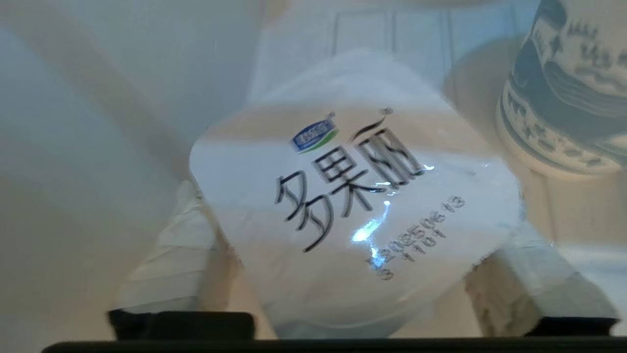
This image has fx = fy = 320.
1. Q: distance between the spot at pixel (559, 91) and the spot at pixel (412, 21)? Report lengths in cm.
9.5 centimeters.
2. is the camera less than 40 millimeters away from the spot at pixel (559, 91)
No.
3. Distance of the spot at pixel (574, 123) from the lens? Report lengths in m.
0.104 meters.
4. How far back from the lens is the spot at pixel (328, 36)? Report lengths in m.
0.180 meters.
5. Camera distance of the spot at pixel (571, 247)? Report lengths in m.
0.122 meters.
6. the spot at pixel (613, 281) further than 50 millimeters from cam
Yes.
